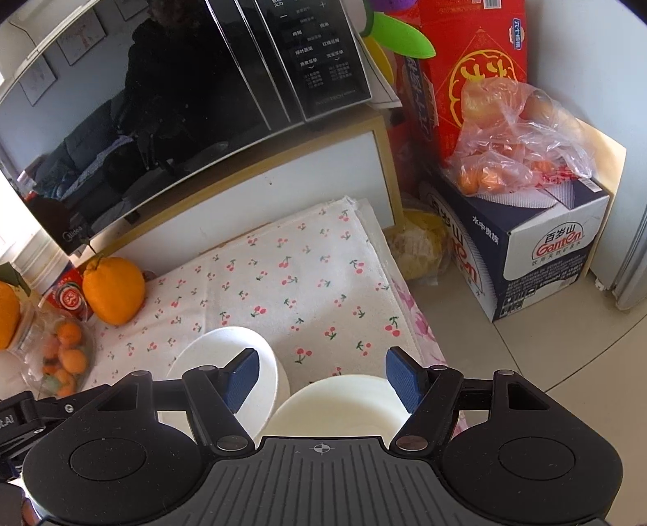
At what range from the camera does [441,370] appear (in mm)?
90

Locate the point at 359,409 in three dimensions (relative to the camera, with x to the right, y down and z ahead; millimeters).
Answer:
(23, 93, 178)

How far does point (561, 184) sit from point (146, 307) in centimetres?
65.6

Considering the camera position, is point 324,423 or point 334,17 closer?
point 324,423

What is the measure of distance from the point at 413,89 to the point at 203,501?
0.57 meters

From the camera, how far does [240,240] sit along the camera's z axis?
39.4 centimetres

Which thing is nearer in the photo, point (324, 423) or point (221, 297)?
point (324, 423)

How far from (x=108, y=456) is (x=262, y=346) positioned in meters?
0.17

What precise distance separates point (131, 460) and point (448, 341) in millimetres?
567

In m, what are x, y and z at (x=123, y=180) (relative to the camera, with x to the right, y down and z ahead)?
(-0.226, -0.097, 0.285)

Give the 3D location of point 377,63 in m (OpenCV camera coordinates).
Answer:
(0.065, -0.247, 0.316)

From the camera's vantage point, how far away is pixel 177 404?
7.3 cm

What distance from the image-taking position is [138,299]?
0.36 meters

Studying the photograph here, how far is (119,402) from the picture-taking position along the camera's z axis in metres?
0.06

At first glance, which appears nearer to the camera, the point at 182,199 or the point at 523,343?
the point at 182,199

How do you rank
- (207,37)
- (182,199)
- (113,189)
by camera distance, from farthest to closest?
(182,199) > (113,189) > (207,37)

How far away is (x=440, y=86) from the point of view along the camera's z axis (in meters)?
0.39

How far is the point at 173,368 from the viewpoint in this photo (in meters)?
0.22

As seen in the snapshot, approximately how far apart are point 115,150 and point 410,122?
1.744ft

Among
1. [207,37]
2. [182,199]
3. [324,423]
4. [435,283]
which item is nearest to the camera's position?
[324,423]

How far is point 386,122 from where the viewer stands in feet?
1.99

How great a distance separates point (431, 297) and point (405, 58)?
0.46 metres

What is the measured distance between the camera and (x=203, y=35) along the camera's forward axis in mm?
213
